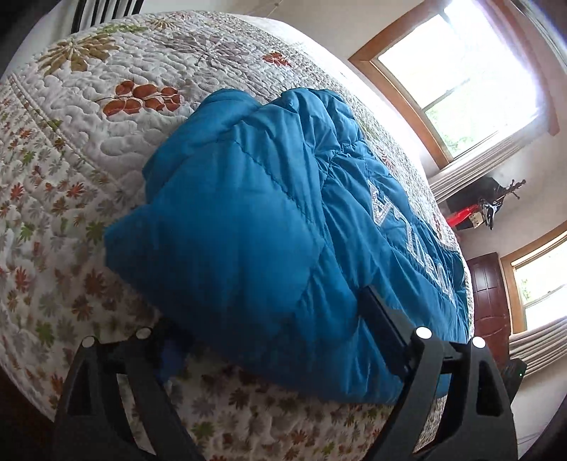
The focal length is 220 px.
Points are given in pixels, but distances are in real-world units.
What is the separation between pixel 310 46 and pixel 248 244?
1.031 meters

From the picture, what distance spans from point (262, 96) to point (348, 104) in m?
0.326

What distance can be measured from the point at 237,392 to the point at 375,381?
0.262 ft

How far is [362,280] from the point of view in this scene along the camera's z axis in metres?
0.108

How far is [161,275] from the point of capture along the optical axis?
6.6 centimetres

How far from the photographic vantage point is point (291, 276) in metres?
0.084

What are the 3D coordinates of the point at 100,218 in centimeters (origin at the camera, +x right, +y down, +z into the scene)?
(-10.7, -0.9, 9.2)

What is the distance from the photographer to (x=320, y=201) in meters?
0.108

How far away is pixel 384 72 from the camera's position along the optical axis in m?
1.413

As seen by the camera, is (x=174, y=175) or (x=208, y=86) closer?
(x=174, y=175)

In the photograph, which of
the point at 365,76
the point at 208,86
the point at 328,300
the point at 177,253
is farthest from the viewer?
the point at 365,76

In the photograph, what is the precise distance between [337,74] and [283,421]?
2.946ft

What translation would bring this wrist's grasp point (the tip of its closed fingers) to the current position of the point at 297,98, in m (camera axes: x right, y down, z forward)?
(0.009, -0.130, 0.003)

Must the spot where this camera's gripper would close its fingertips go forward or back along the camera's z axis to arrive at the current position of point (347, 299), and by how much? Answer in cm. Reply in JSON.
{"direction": "back", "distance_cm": 3.5}

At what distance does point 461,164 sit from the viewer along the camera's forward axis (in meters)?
1.600

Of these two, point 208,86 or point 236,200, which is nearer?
point 236,200

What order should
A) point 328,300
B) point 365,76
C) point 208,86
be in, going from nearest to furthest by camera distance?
point 328,300 → point 208,86 → point 365,76

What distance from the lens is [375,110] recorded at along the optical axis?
68.2cm

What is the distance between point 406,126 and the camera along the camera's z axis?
5.494ft

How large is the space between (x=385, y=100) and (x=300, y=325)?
2.142 metres

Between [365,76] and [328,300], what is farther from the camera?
[365,76]

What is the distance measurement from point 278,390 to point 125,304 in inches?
4.09

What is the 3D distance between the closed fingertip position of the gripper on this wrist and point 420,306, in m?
0.109

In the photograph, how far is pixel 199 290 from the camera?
6.9cm

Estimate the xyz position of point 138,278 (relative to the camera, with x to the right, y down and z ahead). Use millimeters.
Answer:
(-54, 17, 66)

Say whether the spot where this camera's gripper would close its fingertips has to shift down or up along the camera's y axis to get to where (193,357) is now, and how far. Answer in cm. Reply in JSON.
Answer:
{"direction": "down", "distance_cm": 3.2}

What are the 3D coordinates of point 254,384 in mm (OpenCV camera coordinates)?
(-18, 90, 107)
